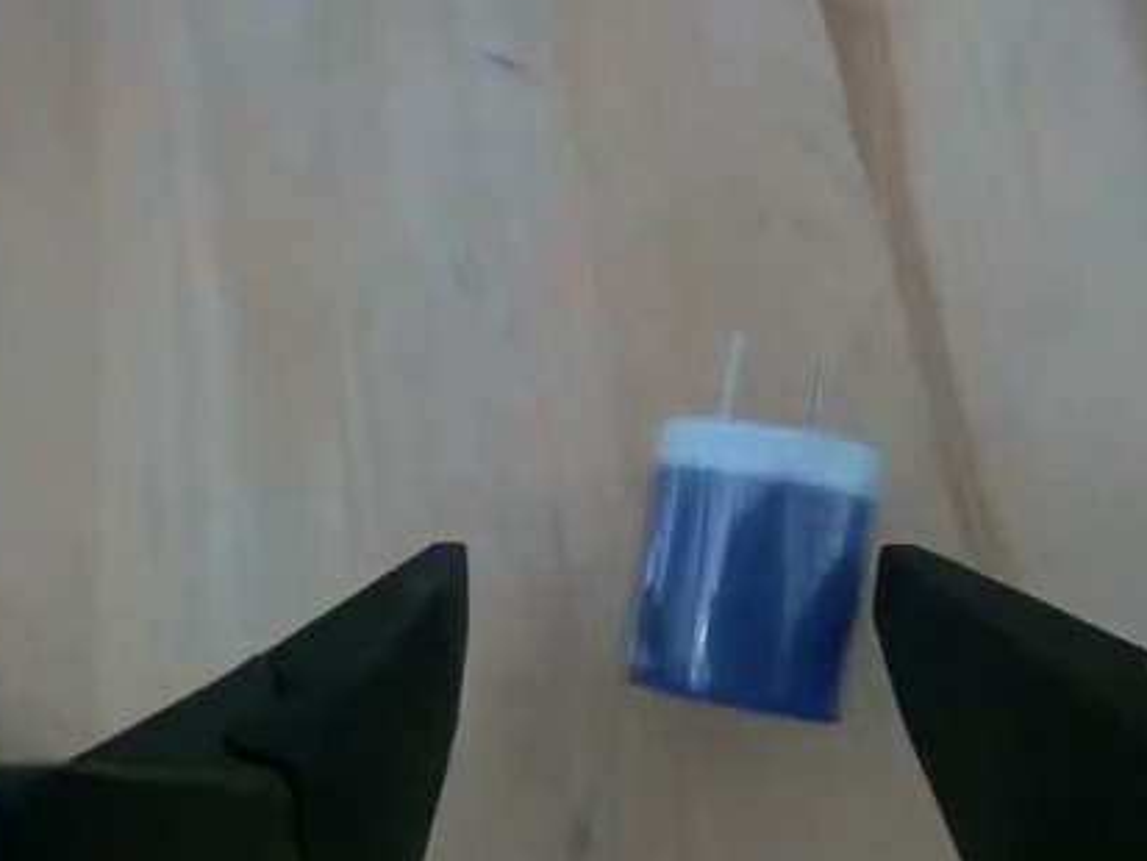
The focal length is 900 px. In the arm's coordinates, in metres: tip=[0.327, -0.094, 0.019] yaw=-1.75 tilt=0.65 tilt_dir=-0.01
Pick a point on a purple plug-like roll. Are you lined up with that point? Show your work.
Purple plug-like roll: at (748, 570)
Going straight down, the gripper lands at: (671, 574)
Gap right in the image ≈ 0.009 m
Gap up in the image ≈ 0.001 m
Image right, in the arm's axes = (cos(yaw), sin(yaw)) = (cos(-1.75), sin(-1.75)) = (-0.178, -0.984)
Image up, in the arm's axes = (-sin(yaw), cos(yaw)) = (0.984, -0.178)
Move = gap right × image right + gap up × image up = 0.009 × (-0.178, -0.984) + 0.001 × (0.984, -0.178) = (-0.001, -0.009) m
Goal = tip + move = (0.327, -0.094) + (-0.001, -0.009) = (0.326, -0.103) m
Distance to move = √((-0.001)² + (-0.009)²) = 0.009 m
Lined up (within 0.02 m)? 0.009 < 0.02, so yes
